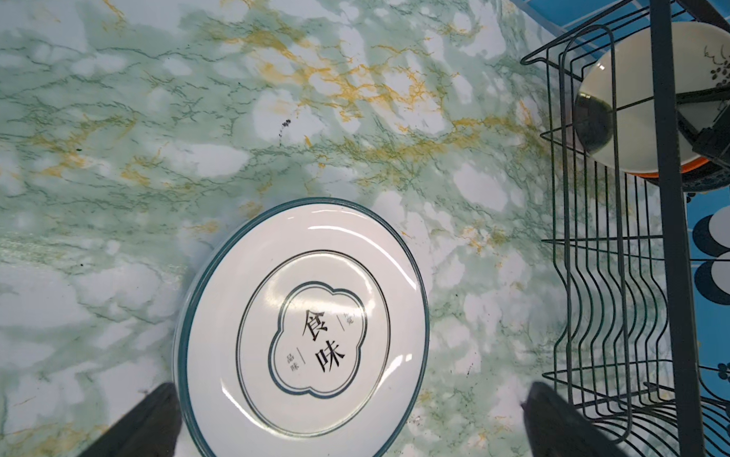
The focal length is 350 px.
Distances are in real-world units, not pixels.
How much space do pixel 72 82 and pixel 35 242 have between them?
0.094m

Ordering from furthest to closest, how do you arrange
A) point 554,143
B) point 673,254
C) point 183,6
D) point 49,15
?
point 554,143 > point 673,254 > point 183,6 > point 49,15

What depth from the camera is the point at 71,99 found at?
0.203 m

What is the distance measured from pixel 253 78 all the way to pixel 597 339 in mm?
534

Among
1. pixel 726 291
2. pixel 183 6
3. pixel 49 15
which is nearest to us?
pixel 49 15

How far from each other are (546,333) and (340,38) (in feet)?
1.297

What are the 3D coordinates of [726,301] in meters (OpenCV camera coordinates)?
(0.656, 0.123, 0.694)

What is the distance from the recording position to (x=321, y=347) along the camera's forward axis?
257 millimetres

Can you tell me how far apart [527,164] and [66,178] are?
45.9 cm

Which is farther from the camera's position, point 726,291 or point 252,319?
point 726,291

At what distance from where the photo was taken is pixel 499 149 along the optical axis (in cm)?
42.4

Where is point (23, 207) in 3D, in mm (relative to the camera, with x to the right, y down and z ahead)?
(-197, -11, 191)

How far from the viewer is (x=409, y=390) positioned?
11.25 inches

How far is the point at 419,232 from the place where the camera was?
0.351 metres

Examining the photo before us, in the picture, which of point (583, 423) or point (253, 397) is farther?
point (253, 397)

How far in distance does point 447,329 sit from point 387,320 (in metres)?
0.103

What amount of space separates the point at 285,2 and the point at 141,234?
20.7 centimetres

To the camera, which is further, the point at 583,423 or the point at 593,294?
the point at 593,294

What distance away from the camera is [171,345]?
0.232 m

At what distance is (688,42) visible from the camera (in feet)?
1.264

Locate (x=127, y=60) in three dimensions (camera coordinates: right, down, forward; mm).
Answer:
(-159, -105, 220)

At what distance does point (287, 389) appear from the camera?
0.797 ft

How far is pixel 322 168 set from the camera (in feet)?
0.972
